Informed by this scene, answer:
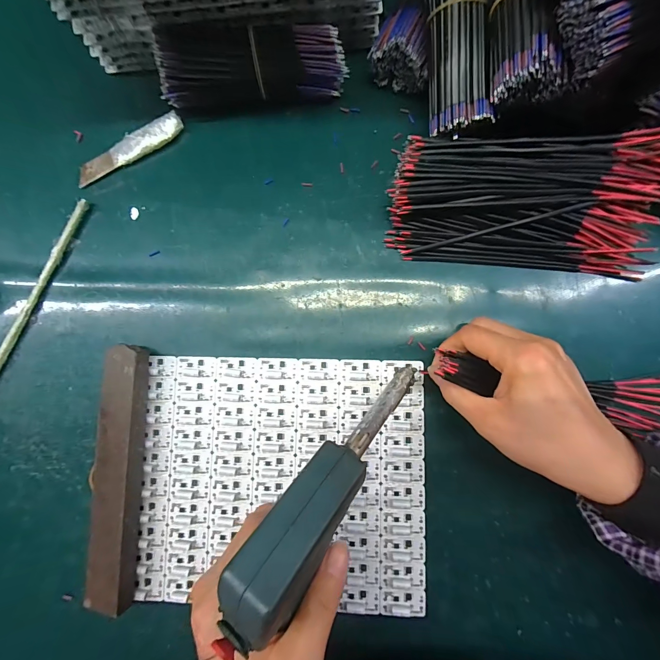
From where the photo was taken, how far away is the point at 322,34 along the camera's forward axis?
0.820 ft

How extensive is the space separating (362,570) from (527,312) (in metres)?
0.247

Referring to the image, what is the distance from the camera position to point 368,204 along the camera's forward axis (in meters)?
0.286

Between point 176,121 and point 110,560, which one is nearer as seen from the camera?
point 110,560

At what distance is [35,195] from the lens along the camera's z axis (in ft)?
0.985

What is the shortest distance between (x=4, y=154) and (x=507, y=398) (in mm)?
466

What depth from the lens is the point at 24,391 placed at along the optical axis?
0.284m

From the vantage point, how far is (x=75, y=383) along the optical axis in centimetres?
28.3

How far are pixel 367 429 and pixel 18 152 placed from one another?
15.40 inches

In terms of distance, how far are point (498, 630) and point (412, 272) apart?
0.289m

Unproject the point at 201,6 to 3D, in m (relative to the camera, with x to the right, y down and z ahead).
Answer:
(-0.097, -0.244, 0.246)

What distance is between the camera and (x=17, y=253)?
0.300 metres

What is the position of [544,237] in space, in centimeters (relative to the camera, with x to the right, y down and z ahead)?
(17.4, -7.5, 26.5)

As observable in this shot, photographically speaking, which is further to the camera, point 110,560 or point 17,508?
point 17,508

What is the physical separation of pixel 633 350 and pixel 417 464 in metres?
0.199

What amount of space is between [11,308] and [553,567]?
0.503 meters

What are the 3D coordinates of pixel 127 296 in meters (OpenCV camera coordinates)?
(-0.178, -0.030, 0.287)

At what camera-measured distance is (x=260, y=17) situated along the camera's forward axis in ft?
0.854

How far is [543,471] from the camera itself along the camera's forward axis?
0.199 m

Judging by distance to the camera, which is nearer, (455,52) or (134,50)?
(455,52)

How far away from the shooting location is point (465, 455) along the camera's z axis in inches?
10.40
